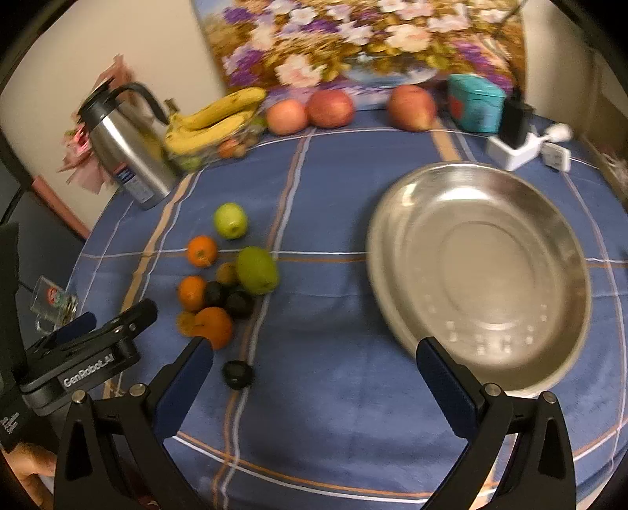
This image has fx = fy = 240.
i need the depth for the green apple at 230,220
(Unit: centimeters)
Estimated at 24.8 cm.
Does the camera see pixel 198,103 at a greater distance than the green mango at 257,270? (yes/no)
Yes.
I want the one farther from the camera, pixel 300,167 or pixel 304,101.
Pixel 304,101 lies farther out.
